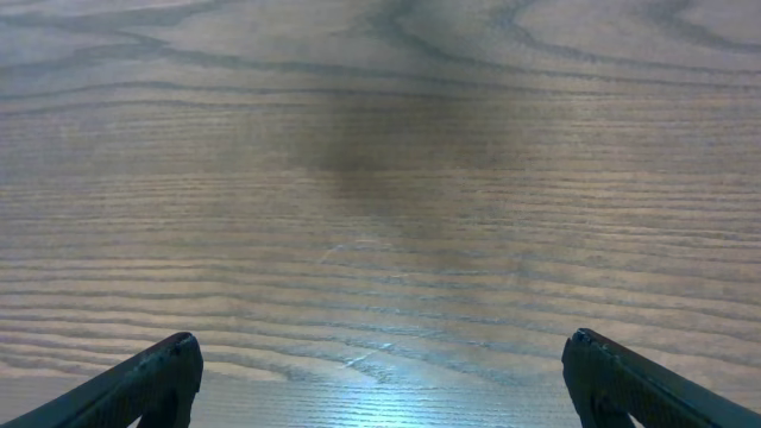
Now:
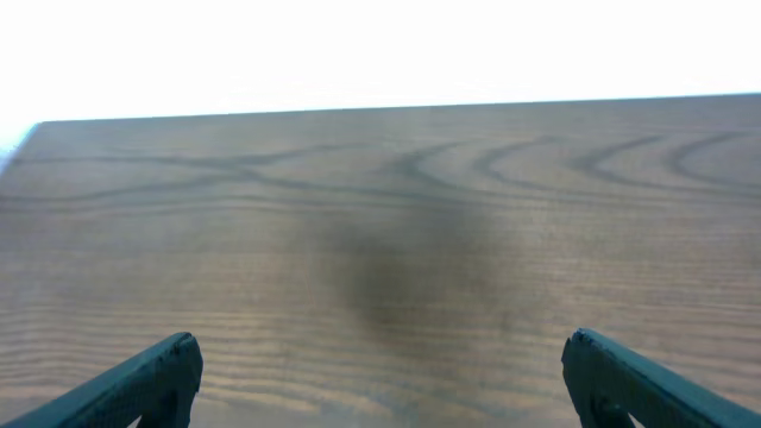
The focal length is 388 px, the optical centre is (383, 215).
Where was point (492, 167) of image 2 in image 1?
[521, 21]
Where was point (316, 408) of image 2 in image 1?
[282, 378]
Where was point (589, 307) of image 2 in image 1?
[638, 243]
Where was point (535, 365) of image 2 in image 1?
[559, 321]
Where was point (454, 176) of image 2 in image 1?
[461, 39]
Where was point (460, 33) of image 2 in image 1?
out of view
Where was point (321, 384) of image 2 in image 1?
[286, 350]
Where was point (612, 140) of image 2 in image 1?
out of view
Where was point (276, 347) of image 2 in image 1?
[223, 305]
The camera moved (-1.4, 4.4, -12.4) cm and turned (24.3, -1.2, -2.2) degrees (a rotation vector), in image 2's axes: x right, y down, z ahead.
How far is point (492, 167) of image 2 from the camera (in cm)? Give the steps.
Same point in image 1: (521, 21)
Lens distortion: small
Without the rotation = (521, 21) rotated by (-24.3, 1.2, 2.2) degrees = (519, 204)
Shift in y = 204 − 167 = 37 px
Pixels from centre = 204 − 215 = -11 px
Depth = (focal length × move down − pixels from centre × move ahead) / shift = (388 × 4.4 − (-11) × (-12.4)) / 37 = (1707.2 − 136.4) / 37 = 1570.8 / 37 = 42.5 cm
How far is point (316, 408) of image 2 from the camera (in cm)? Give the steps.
Same point in image 1: (282, 378)
Lens distortion: small
Without the rotation = (282, 378) rotated by (-24.3, 1.2, 2.2) degrees = (245, 624)
Shift in y = 624 − 408 = 216 px
Pixels from centre = 624 − 215 = 409 px
Depth = (focal length × move down − pixels from centre × move ahead) / shift = (388 × 4.4 − 409 × (-12.4)) / 216 = (1707.2 − (-5071.6)) / 216 = 6778.8 / 216 = 31.4 cm
